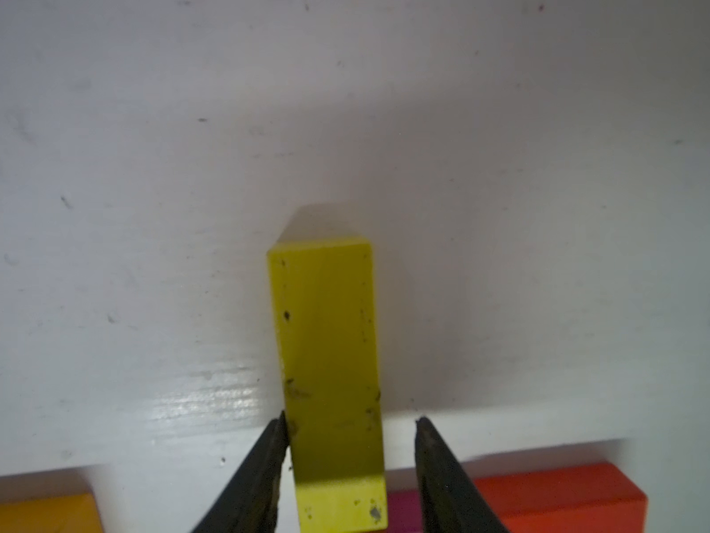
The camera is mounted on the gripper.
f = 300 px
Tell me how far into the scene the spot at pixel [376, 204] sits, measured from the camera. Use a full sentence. Relative to the camera, the spot at pixel [376, 204] sits at a depth of 9.0cm.
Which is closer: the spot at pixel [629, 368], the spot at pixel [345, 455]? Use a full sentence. In the comparison between the spot at pixel [629, 368] and the spot at pixel [345, 455], the closer to the camera is the spot at pixel [345, 455].
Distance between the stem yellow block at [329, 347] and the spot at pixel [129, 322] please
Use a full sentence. The stem yellow block at [329, 347] and the spot at pixel [129, 322] are 6.1cm apart.
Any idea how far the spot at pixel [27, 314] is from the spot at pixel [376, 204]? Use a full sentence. As the crow flies, the spot at pixel [27, 314] to the spot at pixel [376, 204] is 10.7cm.
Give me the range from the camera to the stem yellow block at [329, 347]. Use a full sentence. The z-distance from the camera to the stem yellow block at [329, 347] is 8.4cm.
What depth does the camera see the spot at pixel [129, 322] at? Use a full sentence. Seen from the camera, the spot at pixel [129, 322] lies at a depth of 8.7cm.
